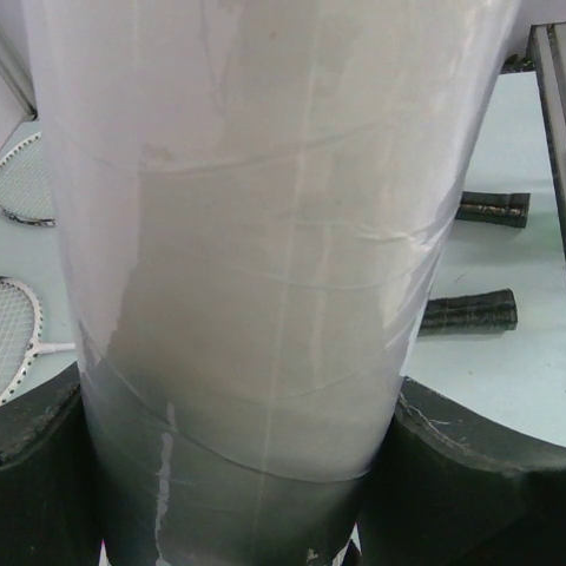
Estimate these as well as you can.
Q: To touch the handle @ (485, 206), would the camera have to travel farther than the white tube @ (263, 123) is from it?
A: yes
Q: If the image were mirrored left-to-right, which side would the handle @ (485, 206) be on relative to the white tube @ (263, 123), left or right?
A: left
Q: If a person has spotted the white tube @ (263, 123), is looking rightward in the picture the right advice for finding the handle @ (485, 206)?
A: yes
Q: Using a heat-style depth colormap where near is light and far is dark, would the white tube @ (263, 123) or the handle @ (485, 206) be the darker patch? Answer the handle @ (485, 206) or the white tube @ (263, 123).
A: the handle
